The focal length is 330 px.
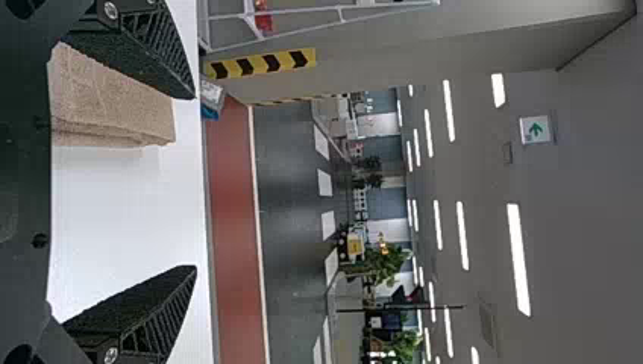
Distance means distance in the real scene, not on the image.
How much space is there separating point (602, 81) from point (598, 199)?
2.733 feet

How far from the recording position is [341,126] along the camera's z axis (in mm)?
8854

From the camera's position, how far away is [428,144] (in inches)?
350.41

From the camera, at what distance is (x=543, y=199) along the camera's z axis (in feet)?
10.263

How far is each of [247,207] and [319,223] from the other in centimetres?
372.5

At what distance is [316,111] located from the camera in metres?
7.020

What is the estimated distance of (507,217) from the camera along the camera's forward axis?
4054 millimetres

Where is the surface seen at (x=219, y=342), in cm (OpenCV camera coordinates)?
(-71.9, 108.2, 219.3)

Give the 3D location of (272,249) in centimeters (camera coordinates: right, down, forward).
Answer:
(-57.8, 73.4, 351.0)

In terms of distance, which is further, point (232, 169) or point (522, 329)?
point (522, 329)

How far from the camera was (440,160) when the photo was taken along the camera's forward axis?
767.6cm

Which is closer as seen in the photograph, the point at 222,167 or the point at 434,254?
the point at 222,167

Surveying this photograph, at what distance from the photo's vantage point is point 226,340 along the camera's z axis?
2305mm

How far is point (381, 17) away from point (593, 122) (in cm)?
170.3

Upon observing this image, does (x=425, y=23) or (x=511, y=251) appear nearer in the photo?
(x=425, y=23)

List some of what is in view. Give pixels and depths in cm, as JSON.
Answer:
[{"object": "towel", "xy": [114, 102], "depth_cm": 34.6}]

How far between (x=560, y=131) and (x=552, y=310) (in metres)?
1.717

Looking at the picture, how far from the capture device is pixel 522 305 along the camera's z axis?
374.8 centimetres
